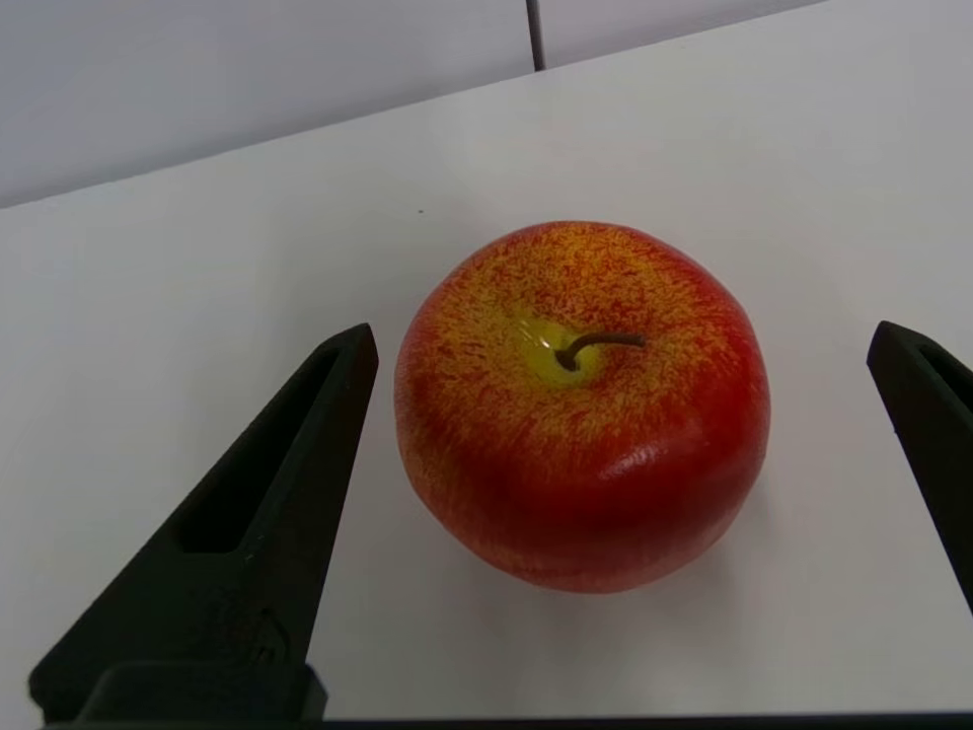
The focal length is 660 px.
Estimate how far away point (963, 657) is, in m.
0.166
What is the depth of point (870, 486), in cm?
18.7
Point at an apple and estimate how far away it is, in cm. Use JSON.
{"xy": [583, 406], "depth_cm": 12.0}
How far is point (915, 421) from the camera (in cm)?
10.6
